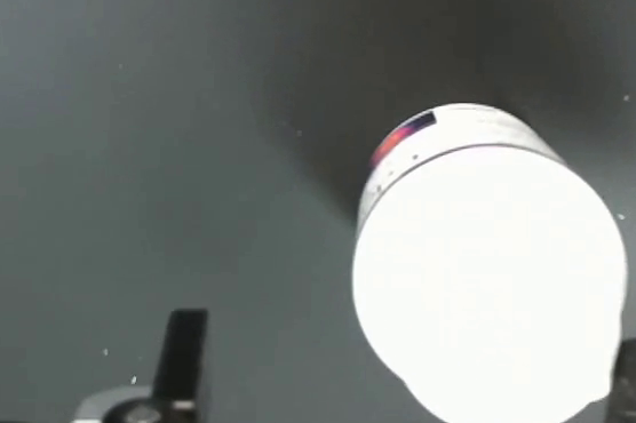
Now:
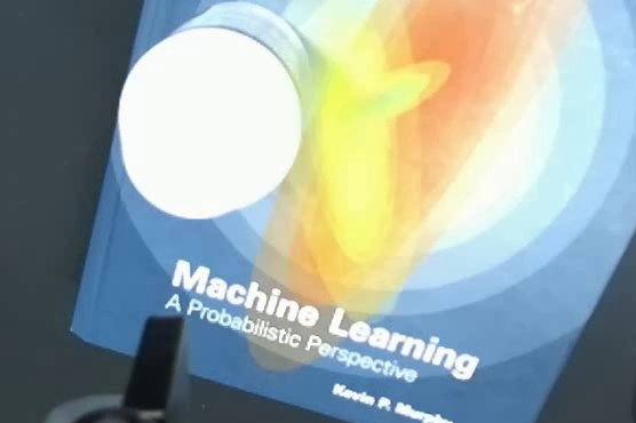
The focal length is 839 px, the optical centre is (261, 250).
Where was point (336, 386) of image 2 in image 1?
out of view
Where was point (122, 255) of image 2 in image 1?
out of view
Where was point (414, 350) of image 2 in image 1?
out of view
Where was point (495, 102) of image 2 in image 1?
out of view
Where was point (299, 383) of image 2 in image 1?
out of view
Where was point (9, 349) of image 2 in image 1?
out of view
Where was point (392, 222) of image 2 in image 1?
out of view
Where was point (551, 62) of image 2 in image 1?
out of view
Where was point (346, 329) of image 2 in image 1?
out of view
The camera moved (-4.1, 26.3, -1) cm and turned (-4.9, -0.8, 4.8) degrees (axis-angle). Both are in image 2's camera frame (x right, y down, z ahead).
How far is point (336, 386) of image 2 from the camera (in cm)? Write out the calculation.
Same point in image 1: out of view, so can't triangulate
Estimated depth ≈ 38.2 cm
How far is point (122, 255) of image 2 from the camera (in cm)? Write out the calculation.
Same point in image 1: out of view, so can't triangulate
Estimated depth ≈ 36.8 cm
